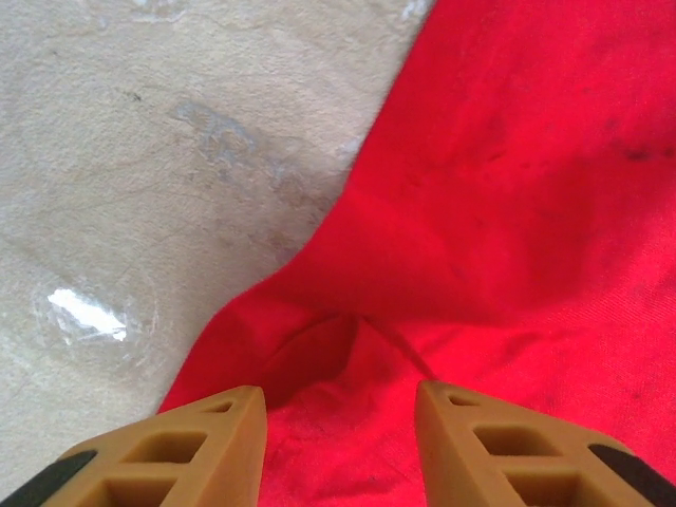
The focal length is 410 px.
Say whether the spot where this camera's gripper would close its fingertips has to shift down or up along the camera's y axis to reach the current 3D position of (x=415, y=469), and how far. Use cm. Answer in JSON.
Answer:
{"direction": "down", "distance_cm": 2.8}

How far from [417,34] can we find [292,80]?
0.100 feet

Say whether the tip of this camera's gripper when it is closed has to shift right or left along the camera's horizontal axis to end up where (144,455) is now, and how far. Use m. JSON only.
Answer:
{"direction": "left", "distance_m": 0.033}

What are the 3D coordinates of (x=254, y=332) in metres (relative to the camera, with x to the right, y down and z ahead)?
(-0.019, 0.019, 0.098)

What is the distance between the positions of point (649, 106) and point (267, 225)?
105mm

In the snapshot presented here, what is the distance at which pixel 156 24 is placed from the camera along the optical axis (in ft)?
0.266

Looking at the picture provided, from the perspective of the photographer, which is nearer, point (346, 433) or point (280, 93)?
point (280, 93)

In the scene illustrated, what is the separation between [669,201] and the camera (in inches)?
4.29

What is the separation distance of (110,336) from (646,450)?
171 mm

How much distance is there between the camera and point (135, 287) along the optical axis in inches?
3.67

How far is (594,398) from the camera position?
12.8 centimetres

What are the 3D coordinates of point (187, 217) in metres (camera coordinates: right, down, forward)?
(-0.033, -0.008, 0.092)

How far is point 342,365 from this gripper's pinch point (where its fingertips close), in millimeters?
12

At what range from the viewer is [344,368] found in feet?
0.344

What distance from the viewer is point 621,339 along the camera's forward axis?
4.82 inches

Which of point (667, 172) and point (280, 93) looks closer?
point (280, 93)

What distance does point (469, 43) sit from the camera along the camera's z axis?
0.095m

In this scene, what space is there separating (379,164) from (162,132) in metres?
0.049

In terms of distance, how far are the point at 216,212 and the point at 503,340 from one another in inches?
3.28

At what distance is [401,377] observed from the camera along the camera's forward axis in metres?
0.108

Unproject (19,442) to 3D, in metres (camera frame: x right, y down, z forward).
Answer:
(-0.074, 0.045, 0.096)

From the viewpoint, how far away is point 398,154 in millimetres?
98

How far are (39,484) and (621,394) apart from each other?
0.152 metres

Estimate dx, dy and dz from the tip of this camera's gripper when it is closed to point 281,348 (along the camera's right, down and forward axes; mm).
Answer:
(-14, -10, 8)
